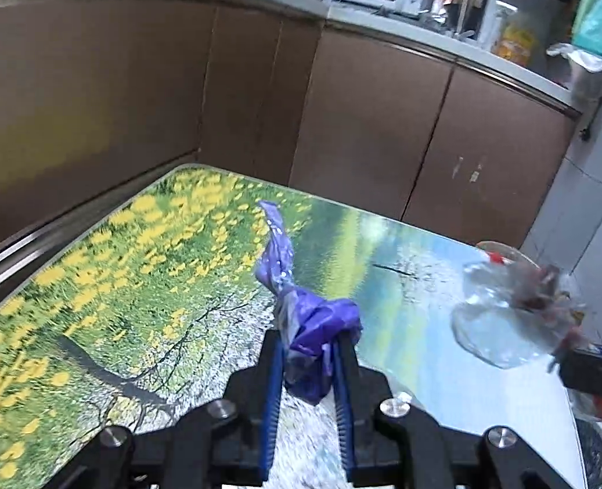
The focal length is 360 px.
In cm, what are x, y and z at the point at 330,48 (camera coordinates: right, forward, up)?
(9.5, 106.9, 65.9)

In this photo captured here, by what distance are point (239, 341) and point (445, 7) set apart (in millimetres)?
1683

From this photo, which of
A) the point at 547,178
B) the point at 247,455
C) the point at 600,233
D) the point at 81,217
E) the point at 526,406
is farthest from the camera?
the point at 547,178

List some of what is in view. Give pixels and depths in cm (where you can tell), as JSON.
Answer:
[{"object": "crumpled purple glove", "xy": [308, 326], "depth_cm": 11.5}, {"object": "plastic bag", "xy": [505, 315]}, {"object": "flower-print table", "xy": [82, 320], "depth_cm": 27.3}]

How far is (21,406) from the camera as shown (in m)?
0.187

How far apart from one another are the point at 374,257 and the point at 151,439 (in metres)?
0.396

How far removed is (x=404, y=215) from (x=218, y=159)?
2.378ft

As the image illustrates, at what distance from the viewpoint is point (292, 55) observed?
0.942 m

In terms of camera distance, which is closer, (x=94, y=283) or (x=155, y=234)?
(x=94, y=283)

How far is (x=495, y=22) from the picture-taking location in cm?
119.5

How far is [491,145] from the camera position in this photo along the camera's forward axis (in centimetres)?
101.6

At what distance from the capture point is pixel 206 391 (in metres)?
0.250

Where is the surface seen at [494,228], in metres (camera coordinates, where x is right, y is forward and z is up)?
(0.691, 1.140, 0.058)

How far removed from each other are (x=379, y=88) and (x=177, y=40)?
0.756 meters

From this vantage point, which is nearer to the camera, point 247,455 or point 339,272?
point 247,455

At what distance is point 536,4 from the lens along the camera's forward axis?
1.075 meters

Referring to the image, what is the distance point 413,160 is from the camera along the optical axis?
1147mm

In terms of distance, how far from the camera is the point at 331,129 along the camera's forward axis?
47.49 inches
